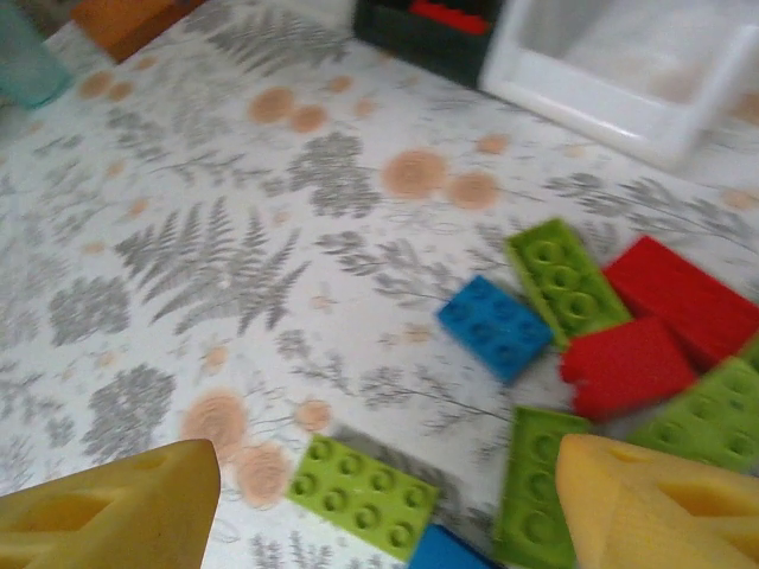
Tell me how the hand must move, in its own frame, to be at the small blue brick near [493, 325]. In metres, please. 0.053 m to the right / 0.040 m down / 0.123 m forward.
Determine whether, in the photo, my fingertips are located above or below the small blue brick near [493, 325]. Below.
